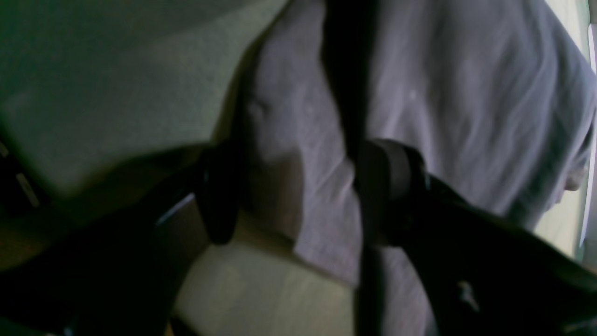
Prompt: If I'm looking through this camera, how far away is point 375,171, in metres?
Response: about 0.09 metres

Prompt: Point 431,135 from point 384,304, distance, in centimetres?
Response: about 13 centimetres

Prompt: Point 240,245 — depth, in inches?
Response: about 5 inches

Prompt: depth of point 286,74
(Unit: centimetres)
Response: about 13 centimetres

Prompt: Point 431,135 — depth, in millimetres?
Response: about 178 millimetres

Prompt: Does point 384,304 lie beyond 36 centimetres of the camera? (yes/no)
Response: no

